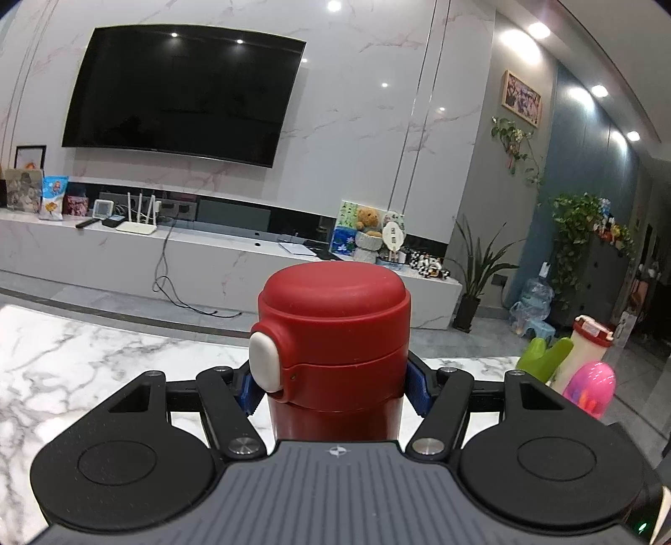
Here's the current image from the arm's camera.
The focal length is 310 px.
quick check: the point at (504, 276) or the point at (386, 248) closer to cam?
point at (386, 248)
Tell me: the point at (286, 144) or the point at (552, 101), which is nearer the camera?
point at (286, 144)
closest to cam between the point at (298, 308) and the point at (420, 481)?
point at (420, 481)
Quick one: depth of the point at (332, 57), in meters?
1.41
